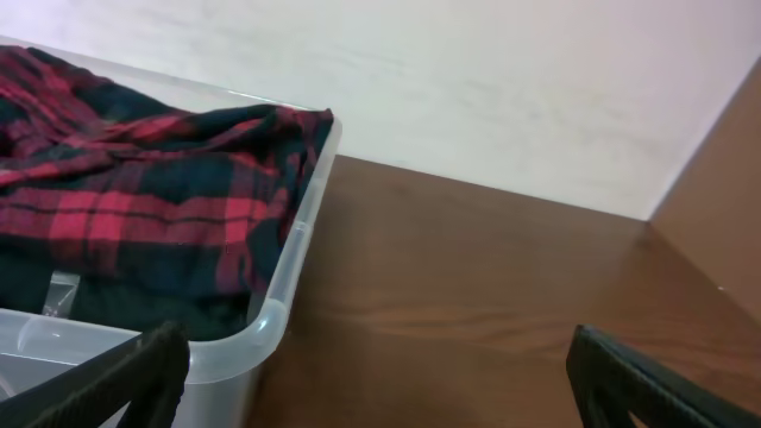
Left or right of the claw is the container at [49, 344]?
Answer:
left
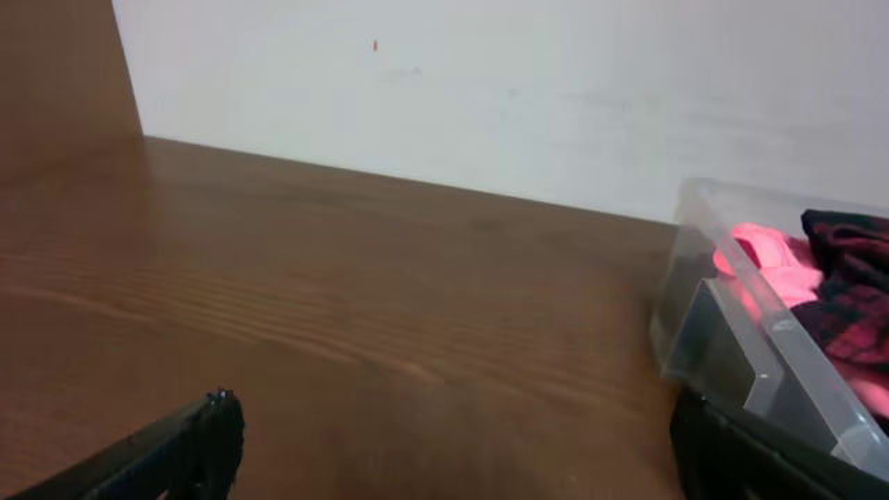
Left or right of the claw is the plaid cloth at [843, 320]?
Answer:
right
